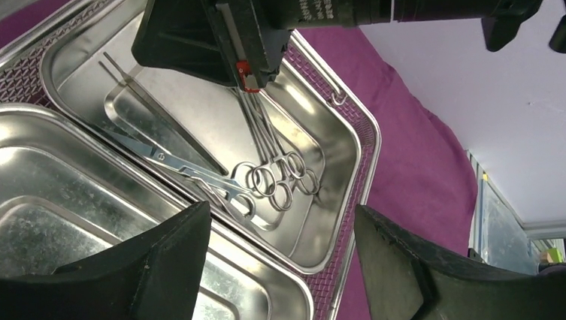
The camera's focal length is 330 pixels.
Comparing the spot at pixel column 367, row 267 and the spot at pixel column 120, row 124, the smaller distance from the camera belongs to the spot at pixel column 367, row 267.
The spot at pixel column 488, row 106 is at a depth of 56.7 cm.
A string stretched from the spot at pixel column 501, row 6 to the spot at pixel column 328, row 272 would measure 20.7 cm.
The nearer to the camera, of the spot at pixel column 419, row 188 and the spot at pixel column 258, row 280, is the spot at pixel column 258, row 280.
